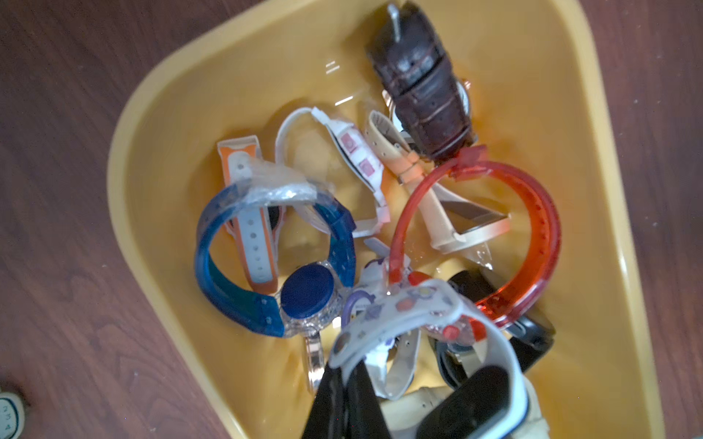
nearer the camera? the spot at column 471, row 89 or the spot at column 142, row 239
Tell me briefly.
=> The spot at column 142, row 239.
quick q: the spot at column 392, row 179 under 0.3 m from the cam? (yes/no)
=> yes
From the spot at column 145, row 364, how far is the spot at column 392, row 179? Measure in meters. Answer in a sentence.
=> It's about 0.197 m.
Say whether the spot at column 145, row 364 is located less than 0.1 m from the camera that shot this. (yes/no)
=> no
distance from camera to the spot at column 203, row 293? Measure in meters. Tell me briefly.
=> About 0.098 m.
